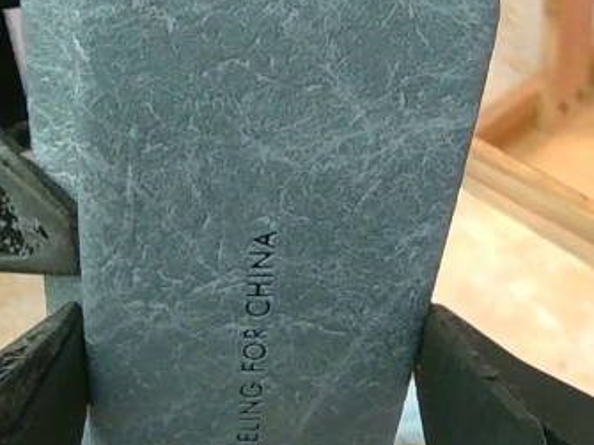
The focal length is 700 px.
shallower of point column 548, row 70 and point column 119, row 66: point column 119, row 66
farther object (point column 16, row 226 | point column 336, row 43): point column 16, row 226
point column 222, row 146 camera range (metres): 0.109
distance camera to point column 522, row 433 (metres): 0.085
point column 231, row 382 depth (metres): 0.130
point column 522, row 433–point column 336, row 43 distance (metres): 0.059
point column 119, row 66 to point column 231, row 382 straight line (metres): 0.061
